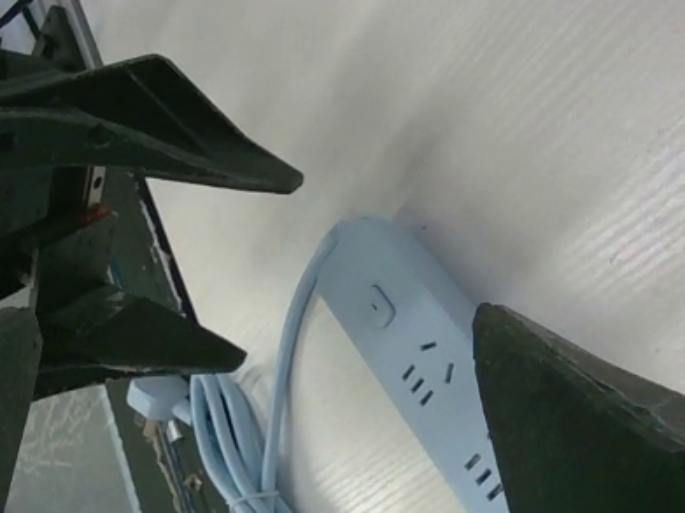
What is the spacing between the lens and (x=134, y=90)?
0.910ft

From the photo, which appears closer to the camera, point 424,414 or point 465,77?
point 424,414

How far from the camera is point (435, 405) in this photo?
0.290 metres

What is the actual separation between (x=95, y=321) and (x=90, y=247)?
3.2 centimetres

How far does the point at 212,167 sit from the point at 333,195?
11.8 cm

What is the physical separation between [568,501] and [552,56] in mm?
222

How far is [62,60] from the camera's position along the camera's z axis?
62.7 centimetres

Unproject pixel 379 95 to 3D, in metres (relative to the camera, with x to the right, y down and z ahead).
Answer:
(0.017, -0.077, 0.361)

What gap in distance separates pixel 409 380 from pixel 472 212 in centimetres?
7.4

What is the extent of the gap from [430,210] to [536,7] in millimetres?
92

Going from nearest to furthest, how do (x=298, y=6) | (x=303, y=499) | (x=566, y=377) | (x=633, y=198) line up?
1. (x=566, y=377)
2. (x=633, y=198)
3. (x=303, y=499)
4. (x=298, y=6)

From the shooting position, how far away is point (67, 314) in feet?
1.048

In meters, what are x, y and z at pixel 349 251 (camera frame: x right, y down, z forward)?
(0.002, -0.002, 0.329)

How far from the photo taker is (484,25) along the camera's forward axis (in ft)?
1.042

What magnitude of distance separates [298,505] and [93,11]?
444 millimetres

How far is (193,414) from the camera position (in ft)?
1.402

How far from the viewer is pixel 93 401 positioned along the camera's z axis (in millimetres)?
558

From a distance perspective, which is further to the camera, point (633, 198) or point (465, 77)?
point (465, 77)

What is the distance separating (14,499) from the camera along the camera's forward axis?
0.670m

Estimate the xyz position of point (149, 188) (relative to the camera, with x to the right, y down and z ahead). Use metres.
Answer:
(-0.136, -0.048, 0.522)

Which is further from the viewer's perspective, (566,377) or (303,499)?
(303,499)

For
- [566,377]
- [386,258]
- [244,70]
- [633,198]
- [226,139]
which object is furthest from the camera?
[244,70]

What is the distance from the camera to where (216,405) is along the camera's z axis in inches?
16.08
